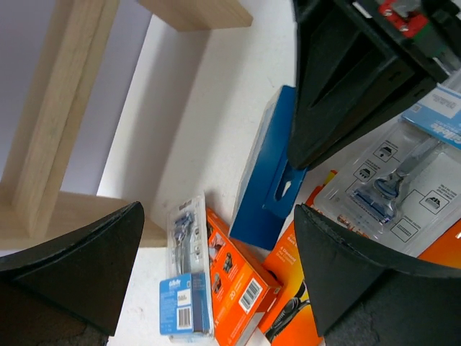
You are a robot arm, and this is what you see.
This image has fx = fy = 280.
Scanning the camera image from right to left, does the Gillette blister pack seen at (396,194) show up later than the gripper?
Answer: no
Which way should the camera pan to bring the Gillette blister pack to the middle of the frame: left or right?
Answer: right
